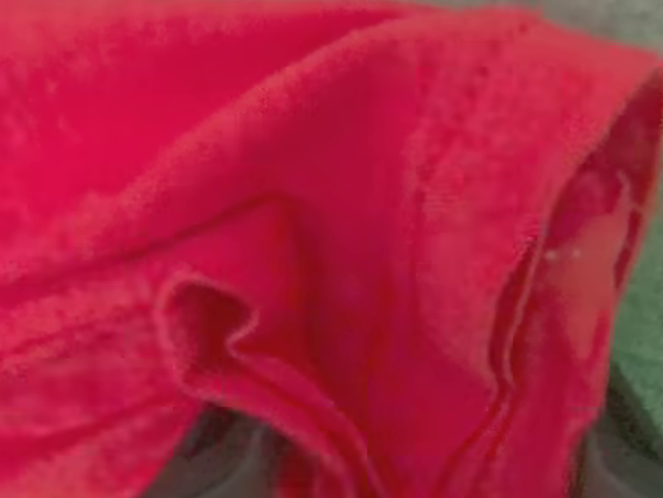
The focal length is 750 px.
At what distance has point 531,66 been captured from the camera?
7.8cm

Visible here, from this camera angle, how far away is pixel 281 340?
0.093 metres

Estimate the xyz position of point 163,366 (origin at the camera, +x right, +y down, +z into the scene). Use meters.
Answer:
(-0.021, 0.015, 0.099)

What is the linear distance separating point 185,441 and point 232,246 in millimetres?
23

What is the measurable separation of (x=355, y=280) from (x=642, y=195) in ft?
0.115

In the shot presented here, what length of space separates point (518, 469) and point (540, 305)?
0.83 inches

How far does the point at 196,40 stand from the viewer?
3.55 inches

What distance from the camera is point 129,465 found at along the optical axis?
10.3 cm

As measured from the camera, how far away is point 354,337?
0.307 feet

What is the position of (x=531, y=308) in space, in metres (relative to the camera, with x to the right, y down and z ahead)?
(0.023, 0.007, 0.085)

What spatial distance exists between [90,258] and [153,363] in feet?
0.051

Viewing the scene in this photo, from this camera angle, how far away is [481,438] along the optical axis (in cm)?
8.9

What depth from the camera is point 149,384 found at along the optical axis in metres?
0.102

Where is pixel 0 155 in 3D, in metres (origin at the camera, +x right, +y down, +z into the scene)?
(-0.042, -0.012, 0.100)

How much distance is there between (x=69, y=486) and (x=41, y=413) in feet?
0.034

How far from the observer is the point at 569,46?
0.077 m

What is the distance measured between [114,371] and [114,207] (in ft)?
0.073

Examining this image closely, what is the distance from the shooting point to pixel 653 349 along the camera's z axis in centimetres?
8.7
